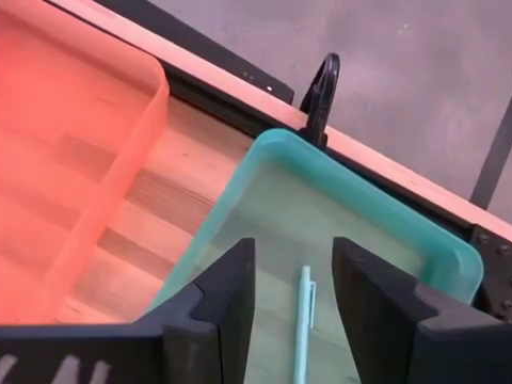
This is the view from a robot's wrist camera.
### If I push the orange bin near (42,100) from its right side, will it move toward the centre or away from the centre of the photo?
away from the centre

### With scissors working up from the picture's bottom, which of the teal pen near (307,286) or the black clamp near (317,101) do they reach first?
the teal pen

